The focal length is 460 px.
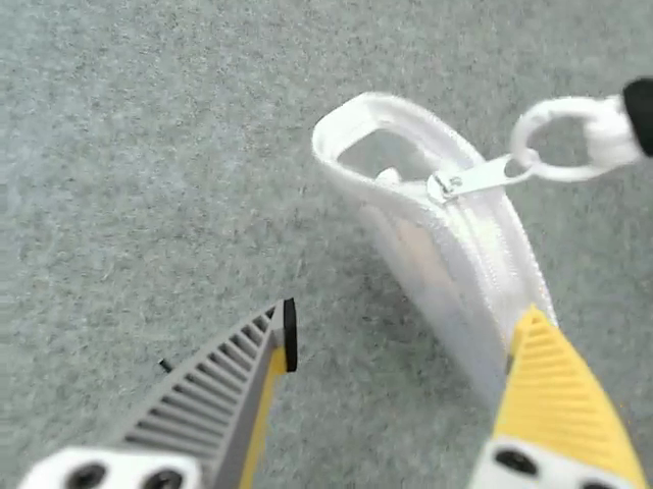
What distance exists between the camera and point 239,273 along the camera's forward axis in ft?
0.885

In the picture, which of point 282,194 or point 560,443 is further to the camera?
point 282,194

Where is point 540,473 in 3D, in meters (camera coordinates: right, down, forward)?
(0.034, 0.036, 0.071)

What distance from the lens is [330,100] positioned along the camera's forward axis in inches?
12.79

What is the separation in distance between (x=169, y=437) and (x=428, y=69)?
1.121 ft

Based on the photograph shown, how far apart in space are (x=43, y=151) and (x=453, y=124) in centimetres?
27.3

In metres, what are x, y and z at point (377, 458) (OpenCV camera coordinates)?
(0.034, 0.123, 0.261)

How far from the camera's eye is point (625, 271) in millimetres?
351

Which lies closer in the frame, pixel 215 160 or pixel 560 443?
pixel 560 443

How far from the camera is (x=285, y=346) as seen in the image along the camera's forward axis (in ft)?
0.393

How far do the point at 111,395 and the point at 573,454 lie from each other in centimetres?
21.6

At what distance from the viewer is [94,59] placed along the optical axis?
28.6 cm

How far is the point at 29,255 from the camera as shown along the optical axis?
0.241 m

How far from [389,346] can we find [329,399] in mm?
49

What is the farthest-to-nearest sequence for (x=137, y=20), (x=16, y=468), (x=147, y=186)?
(x=137, y=20) → (x=147, y=186) → (x=16, y=468)

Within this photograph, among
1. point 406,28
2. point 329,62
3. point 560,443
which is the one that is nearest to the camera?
point 560,443

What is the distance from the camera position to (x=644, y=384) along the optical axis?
0.325m

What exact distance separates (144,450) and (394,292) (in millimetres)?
229

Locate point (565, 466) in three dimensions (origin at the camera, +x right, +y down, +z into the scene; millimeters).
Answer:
(38, 35, 72)

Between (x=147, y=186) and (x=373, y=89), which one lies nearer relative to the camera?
(x=147, y=186)

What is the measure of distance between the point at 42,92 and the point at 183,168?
0.090 meters

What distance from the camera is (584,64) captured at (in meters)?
0.412

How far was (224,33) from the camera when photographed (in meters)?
0.318
